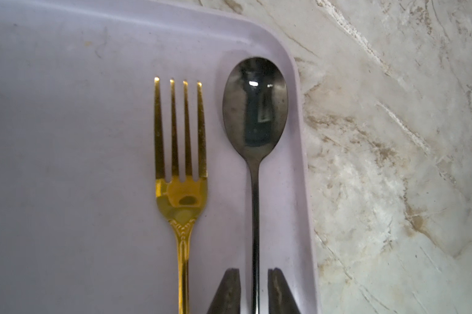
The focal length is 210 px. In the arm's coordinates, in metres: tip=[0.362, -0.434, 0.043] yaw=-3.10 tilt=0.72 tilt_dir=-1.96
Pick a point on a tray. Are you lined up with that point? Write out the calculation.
Tray: pixel (71, 255)
Where the gripper would land if it went straight down: (245, 263)
Gap right in the image ≈ -0.080 m
Gap up in the image ≈ 0.009 m
Image right, in the arm's axes = (cos(yaw), sin(yaw)) = (cos(-3.10), sin(-3.10)) = (-0.999, -0.042)
Image up, in the arm's axes = (-sin(yaw), cos(yaw)) = (0.042, -0.999)
Move = gap right * image right + gap up * image up = -0.080 * (-0.999, -0.042) + 0.009 * (0.042, -0.999) = (0.080, -0.006) m
New position = tip + move = (0.362, -0.434) + (0.080, -0.006) = (0.442, -0.440) m
Length of the move = sqrt(0.080^2 + (-0.006)^2) = 0.080 m
Lined up (within 0.02 m)? 0.080 >= 0.02, so no
